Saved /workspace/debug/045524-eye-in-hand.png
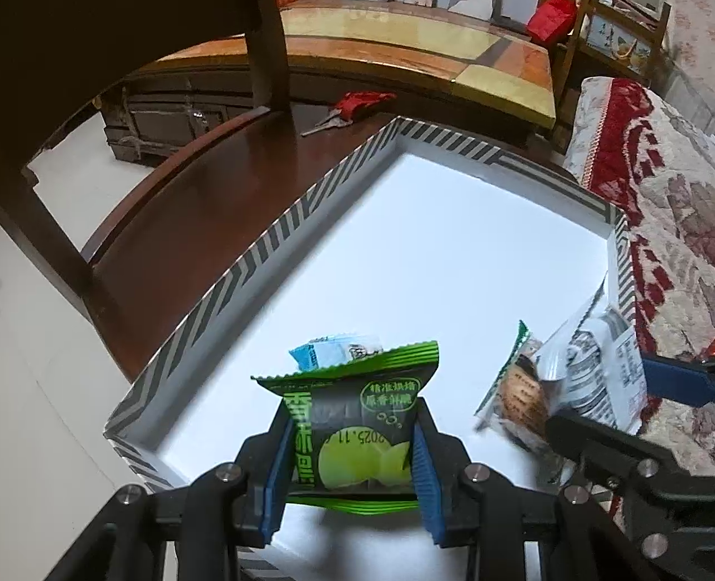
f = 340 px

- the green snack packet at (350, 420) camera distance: 95 millimetres
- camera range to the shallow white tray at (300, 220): 214 millimetres
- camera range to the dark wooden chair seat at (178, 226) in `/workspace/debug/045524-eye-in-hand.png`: 253 millimetres
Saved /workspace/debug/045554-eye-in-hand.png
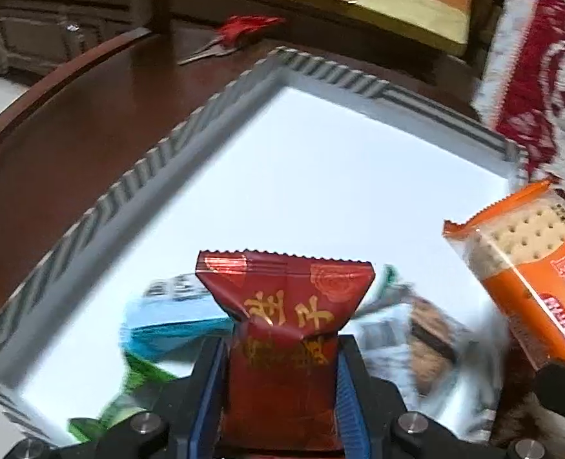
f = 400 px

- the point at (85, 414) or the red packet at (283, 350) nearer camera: The red packet at (283, 350)
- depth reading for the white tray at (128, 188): 215 millimetres
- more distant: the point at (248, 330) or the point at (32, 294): The point at (32, 294)
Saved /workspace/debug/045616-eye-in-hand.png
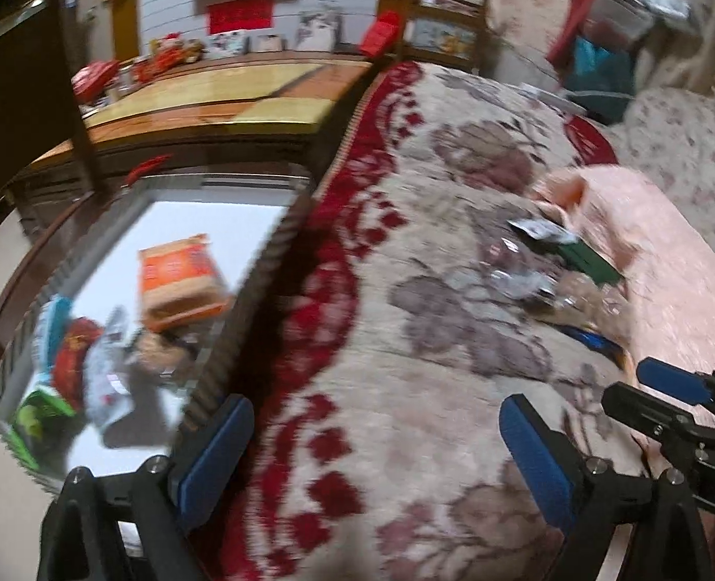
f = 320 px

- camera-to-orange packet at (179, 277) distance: 197 millimetres
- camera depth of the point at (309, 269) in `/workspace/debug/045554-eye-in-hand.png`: 114 millimetres
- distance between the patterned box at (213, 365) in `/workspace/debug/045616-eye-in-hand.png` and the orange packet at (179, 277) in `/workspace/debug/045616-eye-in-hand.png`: 71 millimetres
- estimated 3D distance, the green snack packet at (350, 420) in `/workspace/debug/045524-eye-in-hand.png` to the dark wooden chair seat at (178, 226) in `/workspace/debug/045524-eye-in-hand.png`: 235 millimetres
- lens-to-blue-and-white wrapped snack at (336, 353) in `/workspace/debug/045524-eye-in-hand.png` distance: 151 millimetres
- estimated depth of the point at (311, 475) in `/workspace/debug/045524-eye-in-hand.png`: 91 millimetres
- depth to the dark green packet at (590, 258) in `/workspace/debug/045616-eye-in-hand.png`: 298 millimetres
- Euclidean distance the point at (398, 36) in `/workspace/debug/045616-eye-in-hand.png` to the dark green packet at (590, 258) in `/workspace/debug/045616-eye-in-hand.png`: 1314 millimetres
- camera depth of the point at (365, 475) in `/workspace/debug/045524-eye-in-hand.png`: 90 millimetres
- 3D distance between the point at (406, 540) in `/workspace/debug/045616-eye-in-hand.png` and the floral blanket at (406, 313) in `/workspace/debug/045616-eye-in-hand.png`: 164 millimetres
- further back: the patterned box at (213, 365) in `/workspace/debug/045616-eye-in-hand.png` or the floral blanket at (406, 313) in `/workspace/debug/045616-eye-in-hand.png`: The floral blanket
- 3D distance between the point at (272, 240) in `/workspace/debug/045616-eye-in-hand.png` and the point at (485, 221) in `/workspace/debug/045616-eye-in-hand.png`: 250 millimetres
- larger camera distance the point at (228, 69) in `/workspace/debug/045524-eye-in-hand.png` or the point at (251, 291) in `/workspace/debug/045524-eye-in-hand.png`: The point at (228, 69) in `/workspace/debug/045524-eye-in-hand.png`
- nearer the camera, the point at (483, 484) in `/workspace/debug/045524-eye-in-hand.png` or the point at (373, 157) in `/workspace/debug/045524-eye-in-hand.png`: The point at (483, 484) in `/workspace/debug/045524-eye-in-hand.png`
